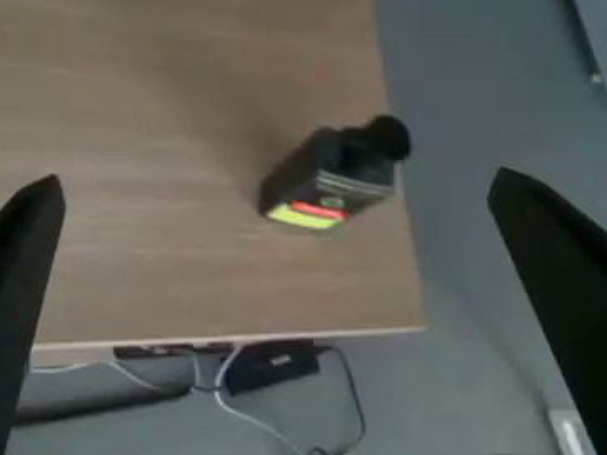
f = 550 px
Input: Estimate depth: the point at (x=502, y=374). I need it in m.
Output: Roughly 1.440 m.
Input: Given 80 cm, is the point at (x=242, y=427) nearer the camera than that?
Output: No.
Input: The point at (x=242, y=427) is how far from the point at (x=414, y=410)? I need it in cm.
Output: Roughly 41.9 cm.
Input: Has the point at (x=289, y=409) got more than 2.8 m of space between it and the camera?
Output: No.
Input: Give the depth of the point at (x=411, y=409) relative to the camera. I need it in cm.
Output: Roughly 128.7 cm.
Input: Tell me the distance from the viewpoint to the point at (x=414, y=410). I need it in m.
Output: Roughly 1.292 m.
